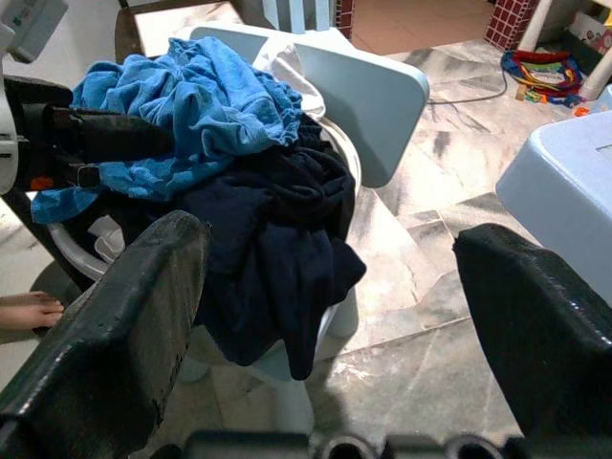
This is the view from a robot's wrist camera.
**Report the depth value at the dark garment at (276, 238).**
12.2 in

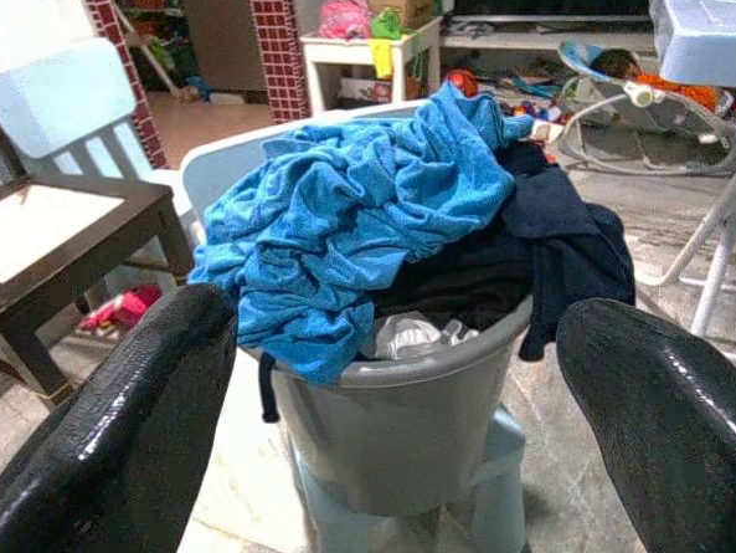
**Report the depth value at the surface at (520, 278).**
16.0 in

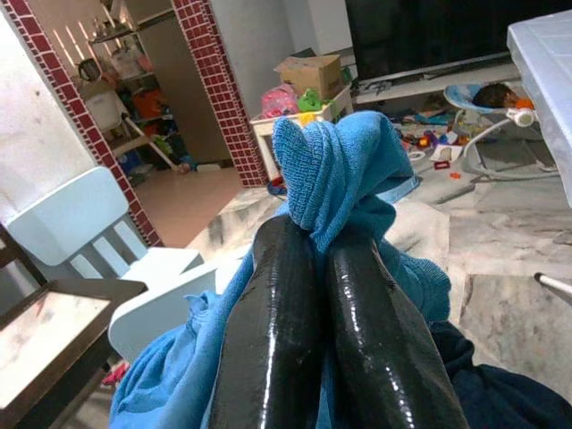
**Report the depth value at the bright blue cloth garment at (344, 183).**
3.2 in

